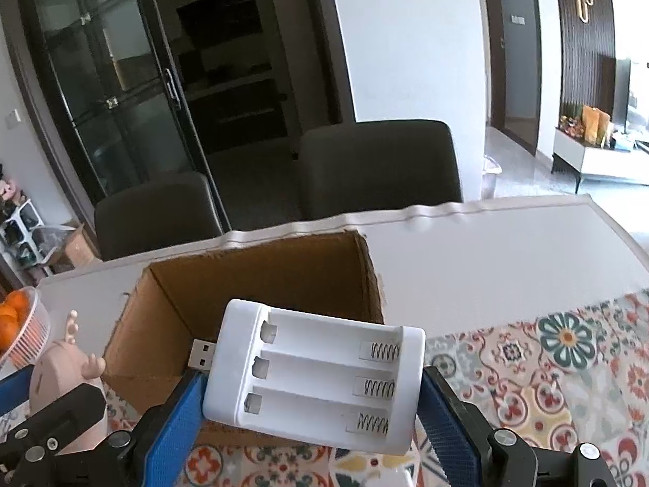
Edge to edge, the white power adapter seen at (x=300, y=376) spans 45 mm.
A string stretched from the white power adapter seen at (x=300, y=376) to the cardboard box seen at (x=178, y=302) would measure 291 mm.
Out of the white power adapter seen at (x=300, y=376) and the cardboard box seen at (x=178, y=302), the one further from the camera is the cardboard box.
